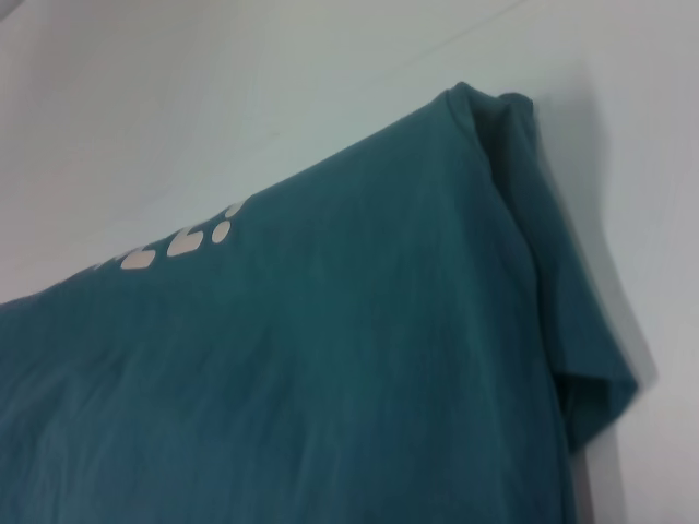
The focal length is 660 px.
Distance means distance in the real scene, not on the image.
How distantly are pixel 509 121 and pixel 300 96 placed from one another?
0.192 m

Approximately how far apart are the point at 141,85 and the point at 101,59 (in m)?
0.138

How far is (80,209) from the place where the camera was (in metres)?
0.554

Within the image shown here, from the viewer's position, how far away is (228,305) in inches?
13.08

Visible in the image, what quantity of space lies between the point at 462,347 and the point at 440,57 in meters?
0.188

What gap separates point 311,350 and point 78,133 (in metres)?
0.463

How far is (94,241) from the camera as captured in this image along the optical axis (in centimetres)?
50.9

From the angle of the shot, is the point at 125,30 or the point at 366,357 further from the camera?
the point at 125,30

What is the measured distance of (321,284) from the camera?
0.294m

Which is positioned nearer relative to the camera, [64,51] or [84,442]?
[84,442]

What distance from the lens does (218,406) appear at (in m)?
0.300

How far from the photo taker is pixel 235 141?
45.3cm

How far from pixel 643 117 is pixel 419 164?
0.297ft

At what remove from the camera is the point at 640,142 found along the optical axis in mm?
263

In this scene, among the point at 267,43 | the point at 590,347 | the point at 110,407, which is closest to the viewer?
the point at 590,347

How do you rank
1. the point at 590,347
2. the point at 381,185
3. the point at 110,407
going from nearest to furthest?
the point at 590,347 < the point at 381,185 < the point at 110,407

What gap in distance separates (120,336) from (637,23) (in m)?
0.306

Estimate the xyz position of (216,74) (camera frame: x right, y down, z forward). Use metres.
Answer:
(-0.108, -0.148, 0.518)

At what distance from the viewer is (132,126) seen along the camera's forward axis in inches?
22.41

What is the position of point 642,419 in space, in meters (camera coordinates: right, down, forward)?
(0.093, 0.050, 0.216)

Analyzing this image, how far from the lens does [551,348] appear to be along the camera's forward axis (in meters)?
0.237

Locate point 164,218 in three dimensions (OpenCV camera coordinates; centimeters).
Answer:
(-13.3, -3.2, 46.1)

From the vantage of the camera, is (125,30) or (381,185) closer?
(381,185)
